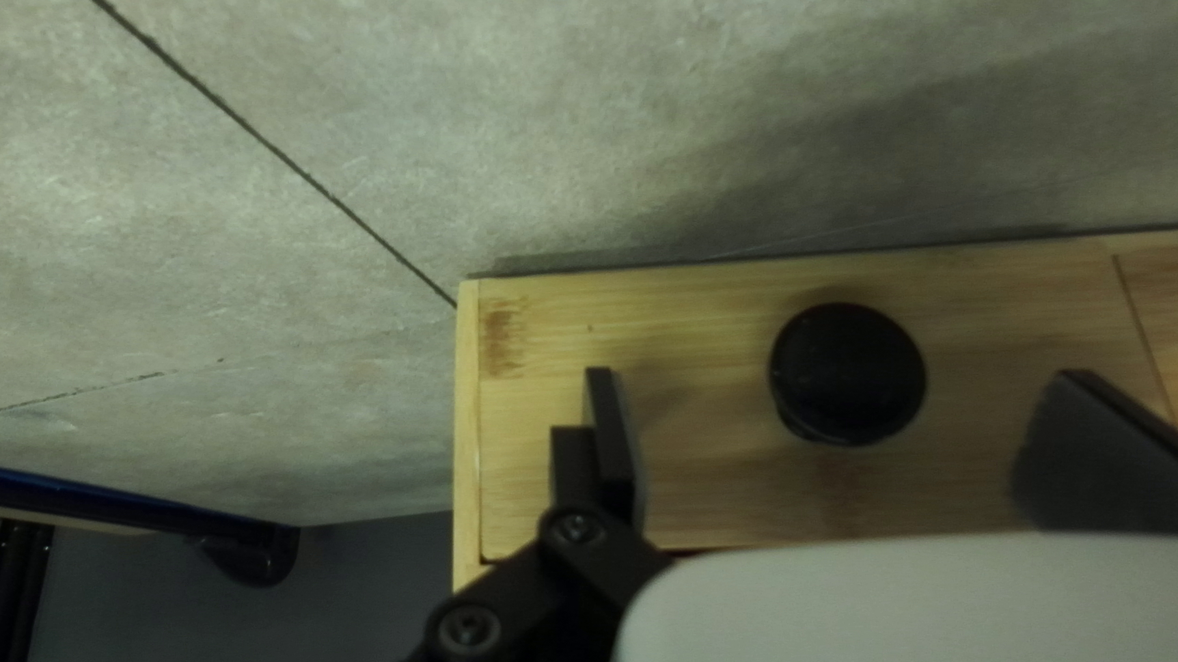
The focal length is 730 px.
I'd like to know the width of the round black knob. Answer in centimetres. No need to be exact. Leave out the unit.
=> 3
